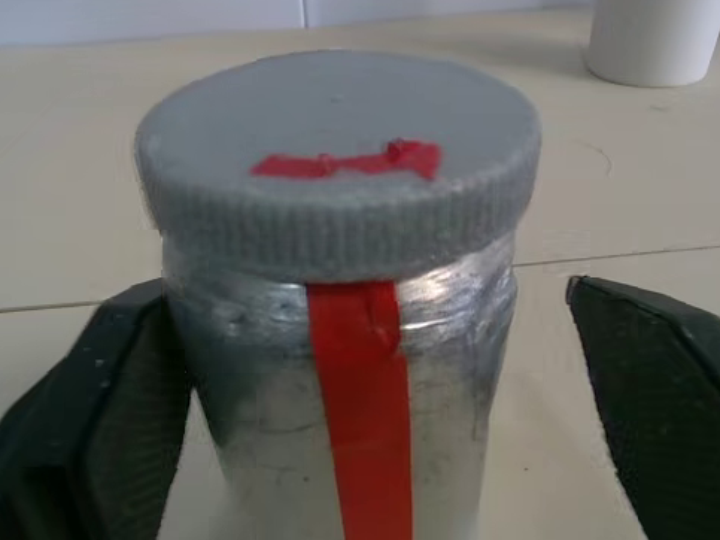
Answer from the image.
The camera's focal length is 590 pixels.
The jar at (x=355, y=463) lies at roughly 7.2 centimetres from the camera.
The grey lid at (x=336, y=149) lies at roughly 6.2 centimetres from the camera.
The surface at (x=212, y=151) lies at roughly 6.3 centimetres from the camera.
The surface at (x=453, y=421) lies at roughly 7.4 centimetres from the camera.
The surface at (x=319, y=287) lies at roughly 6.0 centimetres from the camera.
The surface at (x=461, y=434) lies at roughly 7.7 centimetres from the camera.
